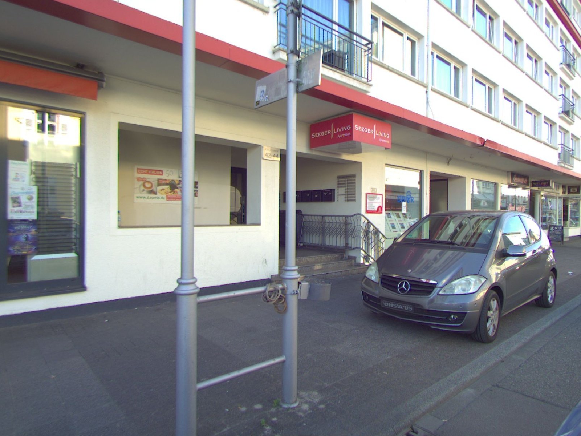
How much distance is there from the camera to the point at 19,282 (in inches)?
188

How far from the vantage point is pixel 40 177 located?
5.01 m

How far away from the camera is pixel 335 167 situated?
31.8 feet

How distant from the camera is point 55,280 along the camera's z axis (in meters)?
4.98

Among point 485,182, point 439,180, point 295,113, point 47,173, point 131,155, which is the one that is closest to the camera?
point 295,113

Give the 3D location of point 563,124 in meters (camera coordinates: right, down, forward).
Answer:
(16.75, -5.49, 21.24)

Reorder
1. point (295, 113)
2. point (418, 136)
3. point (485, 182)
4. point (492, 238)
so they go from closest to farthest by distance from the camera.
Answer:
point (295, 113) → point (492, 238) → point (418, 136) → point (485, 182)

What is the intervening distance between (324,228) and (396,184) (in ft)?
23.0

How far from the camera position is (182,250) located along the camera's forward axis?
6.08 meters

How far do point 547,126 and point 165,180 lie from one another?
2081cm

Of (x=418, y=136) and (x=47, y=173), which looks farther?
(x=418, y=136)

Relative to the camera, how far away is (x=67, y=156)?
5.18 meters

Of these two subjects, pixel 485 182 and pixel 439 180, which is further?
pixel 439 180

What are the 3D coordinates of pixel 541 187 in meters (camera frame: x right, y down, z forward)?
(13.21, -1.53, 18.31)

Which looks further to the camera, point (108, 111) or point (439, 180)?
point (439, 180)

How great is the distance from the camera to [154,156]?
306 inches

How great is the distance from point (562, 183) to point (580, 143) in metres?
6.81

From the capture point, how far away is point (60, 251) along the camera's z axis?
5.10 m

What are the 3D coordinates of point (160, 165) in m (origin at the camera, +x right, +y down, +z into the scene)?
(-2.76, -1.08, 7.81)

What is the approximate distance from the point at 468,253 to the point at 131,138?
654 centimetres

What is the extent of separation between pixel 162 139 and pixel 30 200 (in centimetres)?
334

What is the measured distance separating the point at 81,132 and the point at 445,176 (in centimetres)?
1210

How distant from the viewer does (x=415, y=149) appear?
10482mm
